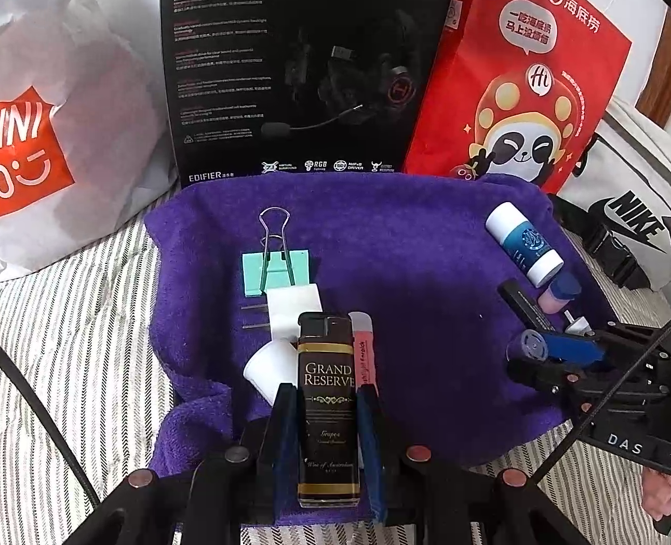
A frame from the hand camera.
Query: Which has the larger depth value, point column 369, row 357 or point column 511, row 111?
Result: point column 511, row 111
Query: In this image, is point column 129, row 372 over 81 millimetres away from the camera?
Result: yes
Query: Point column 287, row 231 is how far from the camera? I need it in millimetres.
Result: 234 millimetres
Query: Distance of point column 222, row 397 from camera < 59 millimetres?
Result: no
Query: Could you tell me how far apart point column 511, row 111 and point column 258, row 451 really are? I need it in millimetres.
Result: 320 millimetres
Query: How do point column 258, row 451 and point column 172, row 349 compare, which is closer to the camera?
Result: point column 258, row 451
